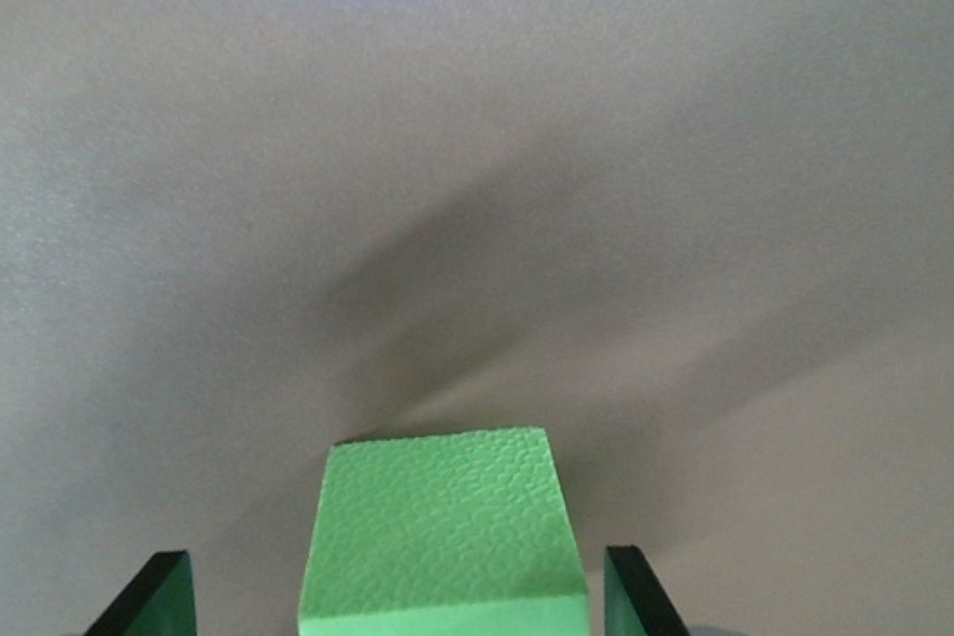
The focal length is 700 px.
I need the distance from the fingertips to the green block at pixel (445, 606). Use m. 0.029 m
